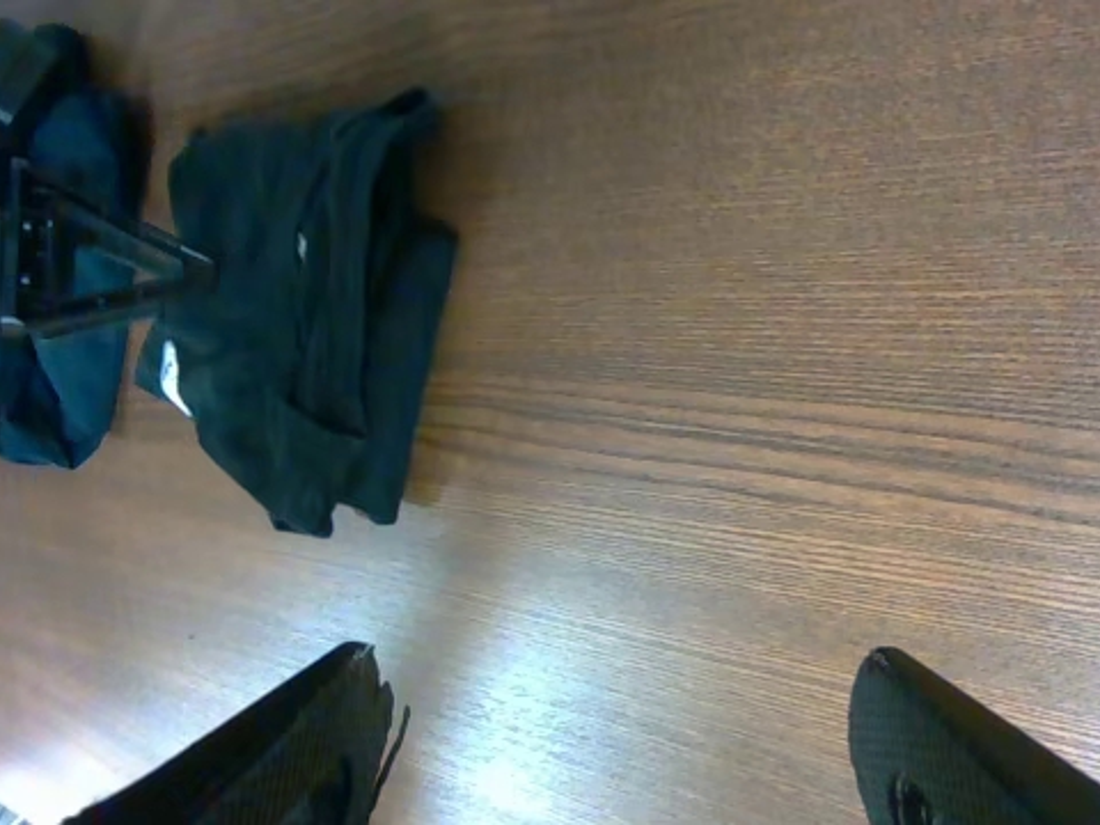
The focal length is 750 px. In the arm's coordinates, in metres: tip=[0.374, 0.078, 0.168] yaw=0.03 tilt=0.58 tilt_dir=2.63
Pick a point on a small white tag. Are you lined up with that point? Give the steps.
Small white tag: pixel (168, 351)
Where the gripper would land: (879, 451)
Offset right in the picture: about -0.348 m
Offset up in the picture: about 0.022 m
Picture right, in the arm's axes = (cos(yaw), sin(yaw)) = (cos(0.03), sin(0.03)) = (1.000, 0.030)
Picture up, in the arm's axes = (-sin(yaw), cos(yaw)) = (-0.030, 1.000)
Move = offset right * picture right + offset up * picture up = -0.348 * (1.000, 0.030) + 0.022 * (-0.030, 1.000) = (-0.349, 0.012) m
Target = tip + move = (0.374, 0.078) + (-0.349, 0.012) = (0.025, 0.090) m
Distance to move = sqrt((-0.349)^2 + 0.012^2) = 0.349 m
Lined up (within 0.02 m)? 0.349 >= 0.02, so no
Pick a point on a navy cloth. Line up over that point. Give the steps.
Navy cloth: pixel (299, 347)
Where the gripper would land: (879, 451)
Offset right in the picture: about -0.251 m
Offset up in the picture: about 0.029 m
Picture right, in the arm's axes = (cos(yaw), sin(yaw)) = (cos(0.03), sin(0.03)) = (1.000, 0.030)
Picture up, in the arm's axes = (-sin(yaw), cos(yaw)) = (-0.030, 1.000)
Move = offset right * picture right + offset up * picture up = -0.251 * (1.000, 0.030) + 0.029 * (-0.030, 1.000) = (-0.252, 0.021) m
Target = tip + move = (0.374, 0.078) + (-0.252, 0.021) = (0.122, 0.099) m
Distance to move = sqrt((-0.252)^2 + 0.021^2) = 0.253 m
Lined up to begin with (within 0.02 m)? 0.253 >= 0.02, so no
